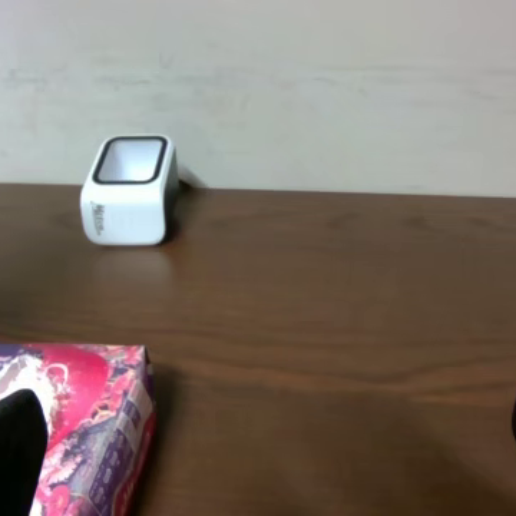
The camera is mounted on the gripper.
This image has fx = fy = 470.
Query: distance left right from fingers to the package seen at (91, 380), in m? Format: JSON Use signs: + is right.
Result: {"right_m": -0.097}
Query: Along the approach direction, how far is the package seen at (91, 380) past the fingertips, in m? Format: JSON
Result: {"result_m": 0.128}
